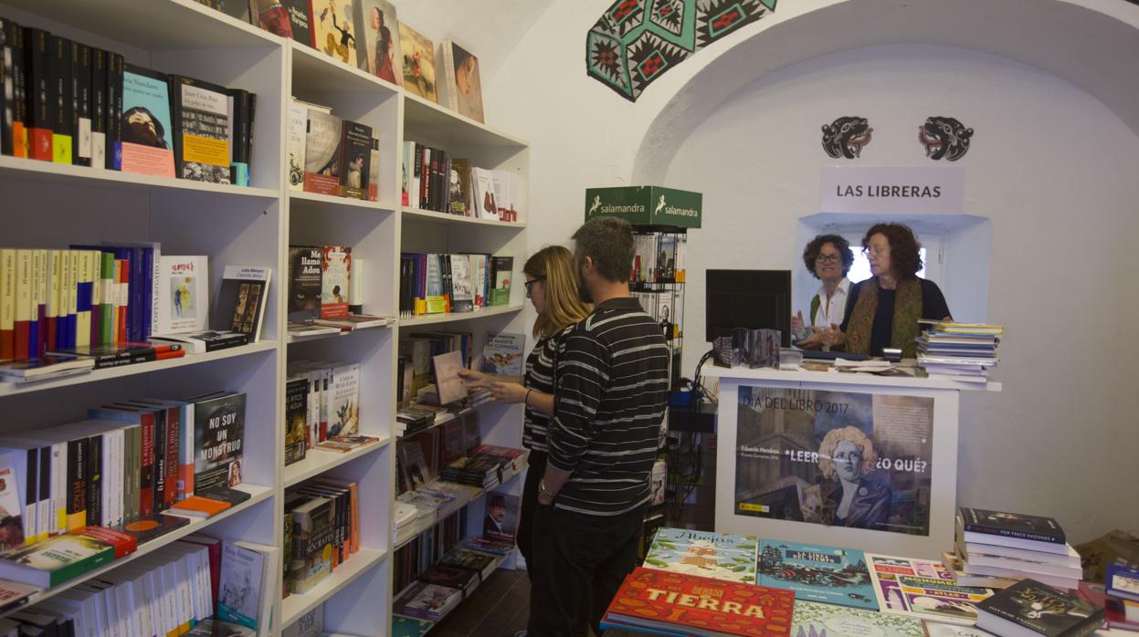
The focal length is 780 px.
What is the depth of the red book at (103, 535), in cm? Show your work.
Edges: (84, 527), (134, 552)
Actual size ≈ 12.5 cm
Size in pixels = √((134 - 84)² + (552 - 527)²) = 56 px
Distance = focal length × actual size / size in pixels = 780 × 12.5 / 56 = 174.1 cm
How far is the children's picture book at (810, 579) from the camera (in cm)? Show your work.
Edges: (756, 566), (873, 584)
Actual size ≈ 32.4 cm
Size in pixels = √((873 - 756)² + (584 - 566)²) = 118 px
Distance = focal length × actual size / size in pixels = 780 × 32.4 / 118 = 214.2 cm
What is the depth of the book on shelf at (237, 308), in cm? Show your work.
Edges: (263, 266), (249, 342)
Actual size ≈ 21.6 cm
Size in pixels = √((263 - 249)² + (342 - 266)²) = 77 px
Distance = focal length × actual size / size in pixels = 780 × 21.6 / 77 = 218.8 cm
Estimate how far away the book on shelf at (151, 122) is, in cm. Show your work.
Edges: (146, 70), (148, 175)
Actual size ≈ 25.1 cm
Size in pixels = √((148 - 146)² + (175 - 70)²) = 105 px
Distance = focal length × actual size / size in pixels = 780 × 25.1 / 105 = 186.5 cm
